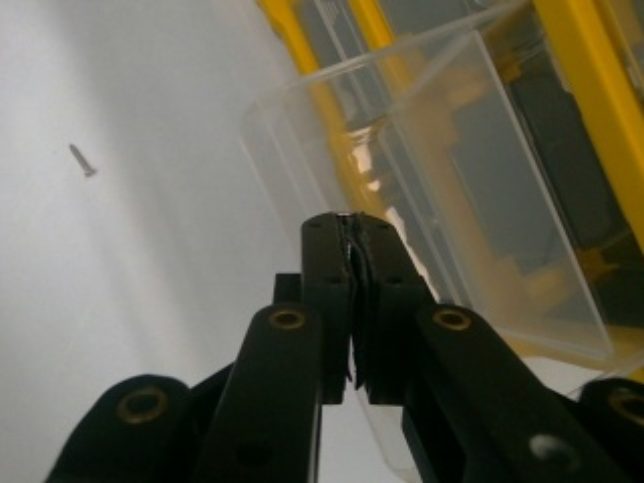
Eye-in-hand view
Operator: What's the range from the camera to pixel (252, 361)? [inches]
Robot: 2.5 in
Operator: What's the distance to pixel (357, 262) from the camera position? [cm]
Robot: 9.6 cm
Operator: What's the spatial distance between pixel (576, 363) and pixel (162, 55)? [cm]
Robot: 30.5 cm
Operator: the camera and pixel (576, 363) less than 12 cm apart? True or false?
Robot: false
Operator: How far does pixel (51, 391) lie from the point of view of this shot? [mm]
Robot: 272 mm
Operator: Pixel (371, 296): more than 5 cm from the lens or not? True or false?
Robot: true
